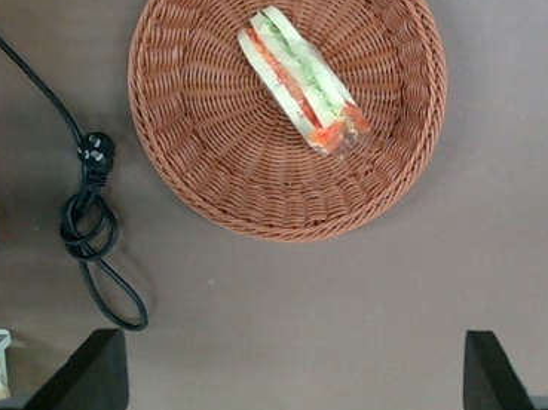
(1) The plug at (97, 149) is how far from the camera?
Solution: About 57.5 centimetres from the camera.
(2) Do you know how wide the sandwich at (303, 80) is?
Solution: Maybe 5.2 centimetres.
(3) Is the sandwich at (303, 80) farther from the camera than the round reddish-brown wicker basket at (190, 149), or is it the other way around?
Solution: Farther: the round reddish-brown wicker basket
